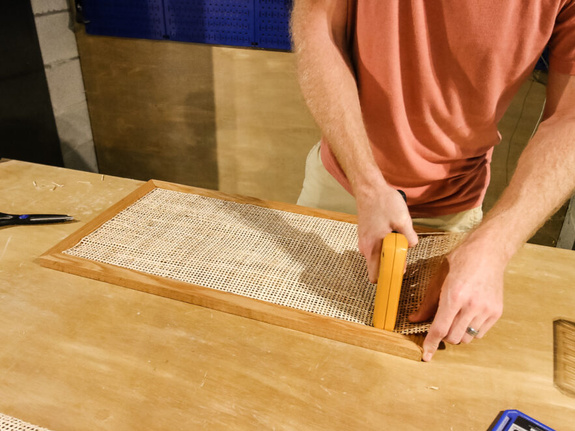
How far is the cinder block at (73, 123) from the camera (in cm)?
269.7
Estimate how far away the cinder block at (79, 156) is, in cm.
280.1
